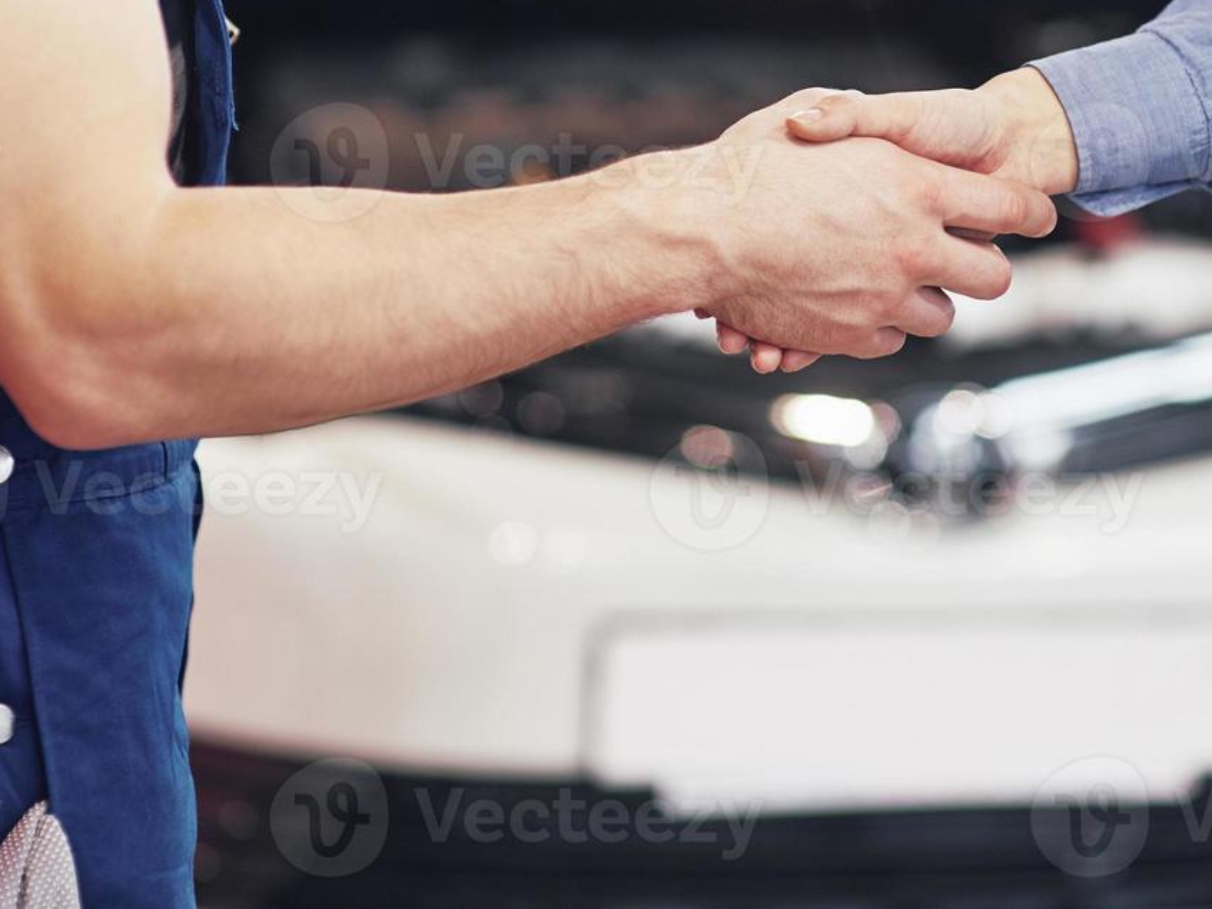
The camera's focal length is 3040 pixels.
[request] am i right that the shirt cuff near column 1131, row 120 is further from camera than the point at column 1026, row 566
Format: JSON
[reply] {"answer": false}
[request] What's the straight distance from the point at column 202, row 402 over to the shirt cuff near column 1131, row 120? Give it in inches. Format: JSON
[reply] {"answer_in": 17.0}
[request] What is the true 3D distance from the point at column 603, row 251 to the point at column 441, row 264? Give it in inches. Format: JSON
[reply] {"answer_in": 3.1}
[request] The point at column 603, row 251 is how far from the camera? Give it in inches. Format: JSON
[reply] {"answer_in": 44.6}
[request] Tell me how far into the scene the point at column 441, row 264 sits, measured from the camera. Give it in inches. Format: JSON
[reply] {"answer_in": 42.3}
